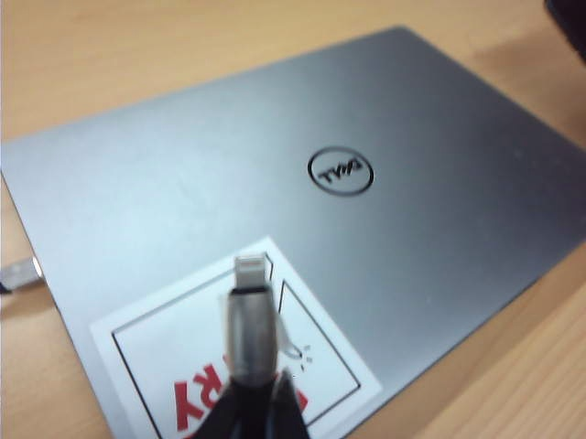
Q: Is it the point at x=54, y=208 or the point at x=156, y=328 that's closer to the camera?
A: point at x=156, y=328
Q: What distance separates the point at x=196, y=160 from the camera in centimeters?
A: 24.3
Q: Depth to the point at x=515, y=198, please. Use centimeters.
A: 25.3
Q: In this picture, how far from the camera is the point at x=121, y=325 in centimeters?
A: 18.0
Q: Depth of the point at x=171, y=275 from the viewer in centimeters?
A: 19.6
